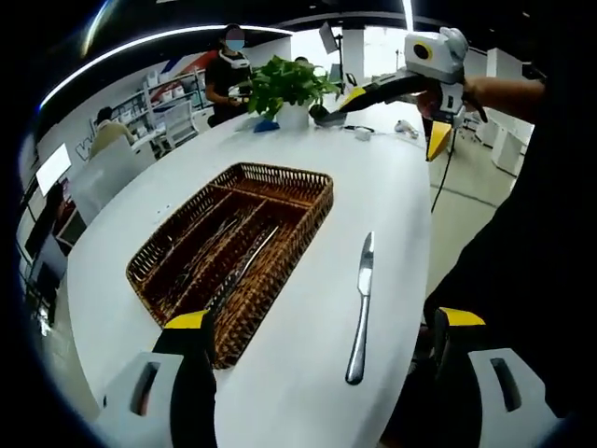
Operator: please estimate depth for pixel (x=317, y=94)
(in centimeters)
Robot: 60.4 centimeters, roughly.
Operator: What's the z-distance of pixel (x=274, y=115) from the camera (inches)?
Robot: 26.7 inches or so.
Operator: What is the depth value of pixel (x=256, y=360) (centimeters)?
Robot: The camera is 18.5 centimeters from pixel (x=256, y=360).
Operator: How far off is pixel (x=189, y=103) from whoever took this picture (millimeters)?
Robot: I'd estimate 1785 millimeters.
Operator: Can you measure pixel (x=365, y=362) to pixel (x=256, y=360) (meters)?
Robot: About 0.124 meters, straight-line.
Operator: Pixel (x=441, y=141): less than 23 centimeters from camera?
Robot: Yep.
